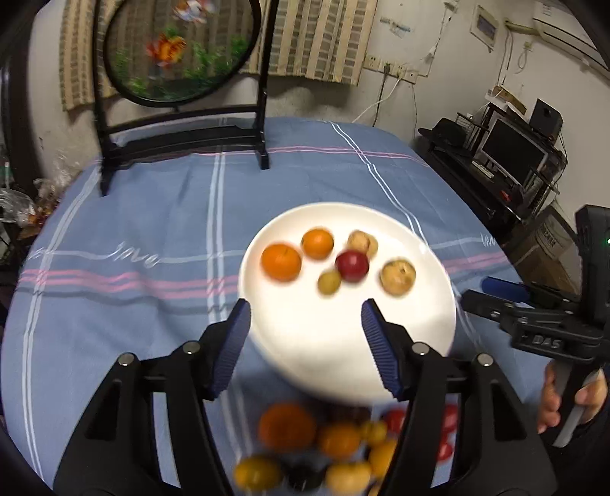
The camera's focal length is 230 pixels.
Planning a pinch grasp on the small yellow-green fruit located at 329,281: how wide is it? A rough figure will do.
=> That'd be about 1 inch.
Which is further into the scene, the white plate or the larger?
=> The larger, it's more distant.
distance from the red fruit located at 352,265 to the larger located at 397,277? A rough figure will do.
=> Somewhere around 2 inches.
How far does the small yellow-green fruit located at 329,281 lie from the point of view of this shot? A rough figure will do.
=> It's 10 inches away.
